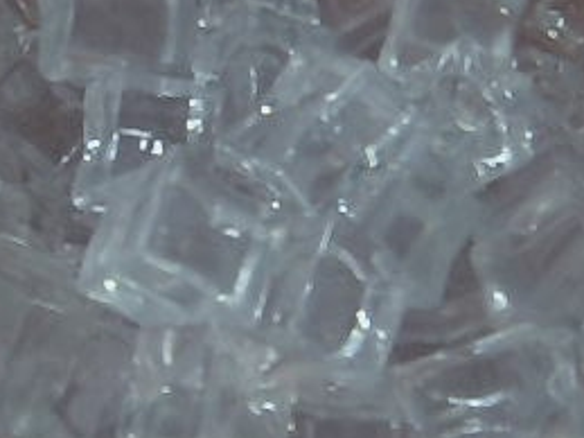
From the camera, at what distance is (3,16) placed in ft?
0.640

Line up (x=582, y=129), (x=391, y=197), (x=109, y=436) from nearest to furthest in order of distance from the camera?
(x=109, y=436) → (x=391, y=197) → (x=582, y=129)

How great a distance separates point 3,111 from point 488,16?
91mm

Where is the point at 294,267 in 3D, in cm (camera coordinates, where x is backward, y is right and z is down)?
(-16.3, 0.0, 0.8)

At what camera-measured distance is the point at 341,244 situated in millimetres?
167

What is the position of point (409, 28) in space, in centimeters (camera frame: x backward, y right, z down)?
(-20.1, 2.1, -3.5)

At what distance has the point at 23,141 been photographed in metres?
0.188

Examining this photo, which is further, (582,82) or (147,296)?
(582,82)

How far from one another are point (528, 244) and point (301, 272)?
0.040 metres

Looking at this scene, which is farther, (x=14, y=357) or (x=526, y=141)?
(x=526, y=141)

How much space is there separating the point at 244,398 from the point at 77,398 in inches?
0.98

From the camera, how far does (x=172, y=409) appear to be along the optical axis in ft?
0.478

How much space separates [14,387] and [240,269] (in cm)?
3.8

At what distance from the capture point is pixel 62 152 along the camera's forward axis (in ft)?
0.618

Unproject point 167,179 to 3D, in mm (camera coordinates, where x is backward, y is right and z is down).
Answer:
(-163, -19, -6)

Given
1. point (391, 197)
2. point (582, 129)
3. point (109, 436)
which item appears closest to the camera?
point (109, 436)

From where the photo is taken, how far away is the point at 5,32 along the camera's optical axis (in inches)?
7.65

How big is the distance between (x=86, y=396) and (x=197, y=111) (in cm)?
5.7

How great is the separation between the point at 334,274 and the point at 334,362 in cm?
1.4

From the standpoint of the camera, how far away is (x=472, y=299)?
0.579 feet

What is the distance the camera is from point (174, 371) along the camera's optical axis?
0.148m

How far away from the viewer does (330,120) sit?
0.578ft
